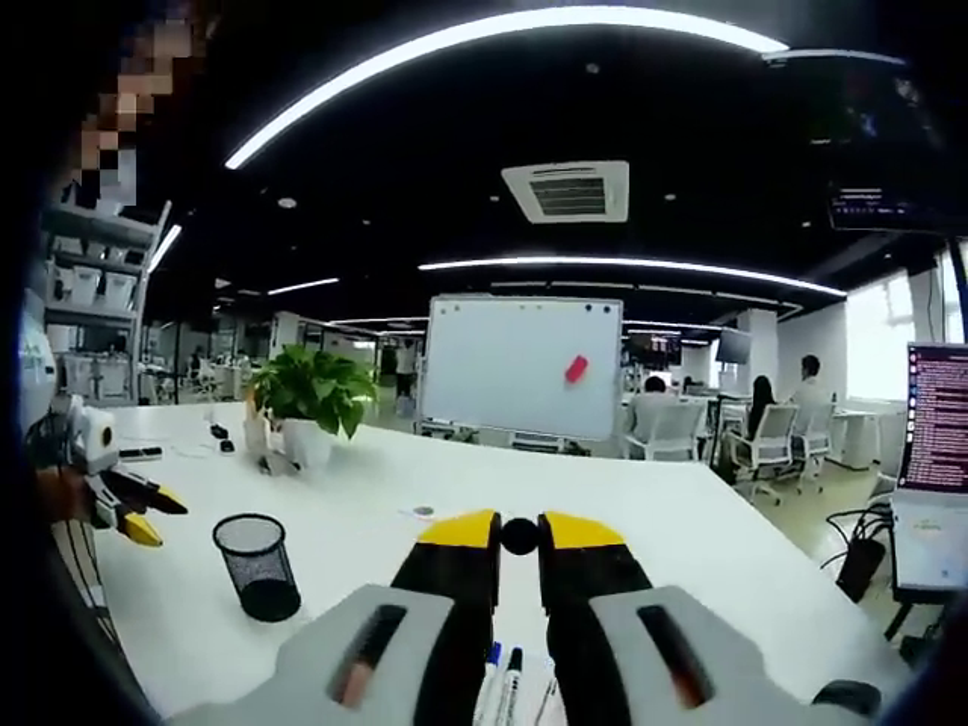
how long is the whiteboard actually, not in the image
About 3 feet.
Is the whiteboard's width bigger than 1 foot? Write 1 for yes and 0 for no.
1
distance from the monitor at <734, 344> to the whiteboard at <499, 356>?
About 11 feet.
